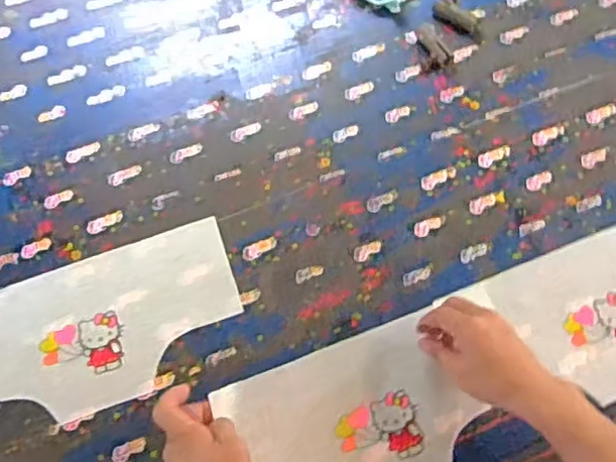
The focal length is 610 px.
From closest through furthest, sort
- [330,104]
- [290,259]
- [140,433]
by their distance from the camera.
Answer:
[140,433] < [290,259] < [330,104]

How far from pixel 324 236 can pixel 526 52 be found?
1.198 ft

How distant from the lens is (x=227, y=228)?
708 mm

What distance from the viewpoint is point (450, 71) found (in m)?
0.77

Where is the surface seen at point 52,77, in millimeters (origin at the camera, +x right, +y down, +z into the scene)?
(-326, -197, 808)

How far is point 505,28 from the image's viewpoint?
788 millimetres

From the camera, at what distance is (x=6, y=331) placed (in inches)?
26.84

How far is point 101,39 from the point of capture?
2.721ft

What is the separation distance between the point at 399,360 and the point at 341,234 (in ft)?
0.52

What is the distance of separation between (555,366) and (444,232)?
0.617 ft

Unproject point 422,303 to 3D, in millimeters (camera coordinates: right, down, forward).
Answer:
(127, 79, 659)

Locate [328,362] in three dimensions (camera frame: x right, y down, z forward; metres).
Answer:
(0.022, 0.138, 0.636)

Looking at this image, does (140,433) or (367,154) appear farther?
(367,154)

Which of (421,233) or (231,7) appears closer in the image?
(421,233)

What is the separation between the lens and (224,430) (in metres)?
0.54

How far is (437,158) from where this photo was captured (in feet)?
2.38

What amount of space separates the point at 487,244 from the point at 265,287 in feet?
0.83

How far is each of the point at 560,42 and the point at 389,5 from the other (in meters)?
0.23

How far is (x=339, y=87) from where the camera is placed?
774mm

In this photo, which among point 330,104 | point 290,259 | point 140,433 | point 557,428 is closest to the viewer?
point 557,428

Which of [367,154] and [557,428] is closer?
[557,428]

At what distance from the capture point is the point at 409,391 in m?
0.62

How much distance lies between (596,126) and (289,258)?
0.41 metres
